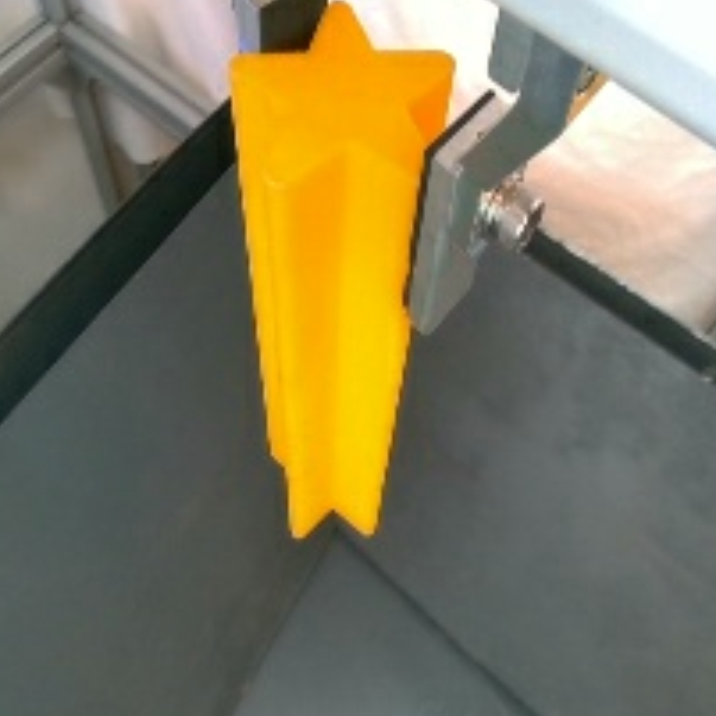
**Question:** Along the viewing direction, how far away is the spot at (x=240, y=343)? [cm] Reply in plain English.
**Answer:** Depth: 36.5cm.

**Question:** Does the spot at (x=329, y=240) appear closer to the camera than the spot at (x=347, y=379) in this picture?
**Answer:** yes

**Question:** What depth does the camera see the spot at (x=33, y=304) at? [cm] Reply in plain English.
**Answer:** Around 32.7cm.

